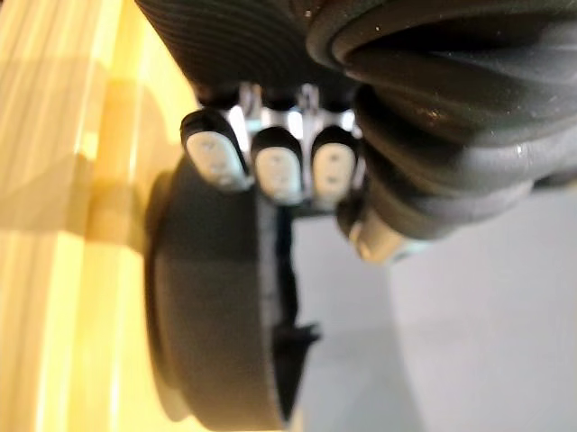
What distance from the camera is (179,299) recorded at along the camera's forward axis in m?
0.110

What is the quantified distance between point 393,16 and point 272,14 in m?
0.030

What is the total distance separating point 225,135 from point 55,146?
6.1cm

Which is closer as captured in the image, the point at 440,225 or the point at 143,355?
the point at 440,225

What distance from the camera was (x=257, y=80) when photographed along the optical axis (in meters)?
0.080

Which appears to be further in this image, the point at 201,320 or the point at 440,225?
the point at 201,320

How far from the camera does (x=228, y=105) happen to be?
0.092 meters

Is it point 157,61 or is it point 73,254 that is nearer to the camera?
point 73,254

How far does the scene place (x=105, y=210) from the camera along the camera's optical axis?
0.330ft

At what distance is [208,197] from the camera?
120 millimetres

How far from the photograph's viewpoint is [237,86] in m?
0.085

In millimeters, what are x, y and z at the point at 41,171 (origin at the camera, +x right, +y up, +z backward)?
(-86, 17, -92)

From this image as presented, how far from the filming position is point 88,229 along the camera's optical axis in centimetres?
9.8

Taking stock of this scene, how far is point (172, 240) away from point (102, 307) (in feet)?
0.111

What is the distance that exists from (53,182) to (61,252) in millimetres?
24

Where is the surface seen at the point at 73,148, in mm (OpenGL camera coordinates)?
(-78, 26, -95)

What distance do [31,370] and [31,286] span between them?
23 millimetres

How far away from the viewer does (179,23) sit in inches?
2.51

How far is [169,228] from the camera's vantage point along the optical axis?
0.117m

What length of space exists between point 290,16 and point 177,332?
113 mm

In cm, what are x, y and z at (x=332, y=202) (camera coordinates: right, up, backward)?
(1.4, 0.8, -10.7)
